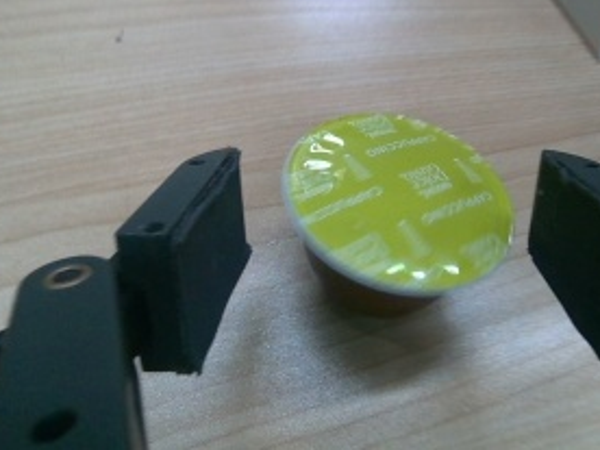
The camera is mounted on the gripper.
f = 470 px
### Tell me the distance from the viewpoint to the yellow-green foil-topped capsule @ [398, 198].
About 10 centimeters from the camera.

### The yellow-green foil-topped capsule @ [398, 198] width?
Somewhere near 4 centimeters.

